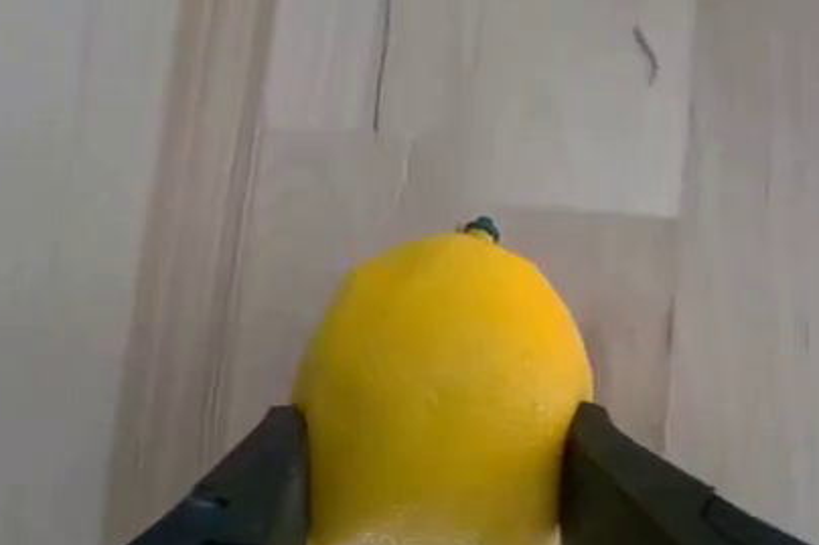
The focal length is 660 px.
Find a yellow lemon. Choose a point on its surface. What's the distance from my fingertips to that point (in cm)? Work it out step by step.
Where the fingertips would meet: at (451, 442), depth ≈ 10.9 cm
Yellow lemon: at (444, 371), depth ≈ 9.8 cm
Ahead = object depth - fingertip depth = 9.8 - 10.9 = -1.1 cm
Right of the fingertips ≈ -0.2 cm
Down from the fingertips ≈ -1.2 cm
Distance = sqrt(ahead^2 + right^2 + down^2) = sqrt((-1.1)^2 + (-0.2)^2 + (-1.2)^2) = 1.6 cm
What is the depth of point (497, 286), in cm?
10.3
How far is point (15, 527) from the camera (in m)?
0.148
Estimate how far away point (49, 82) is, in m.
0.157
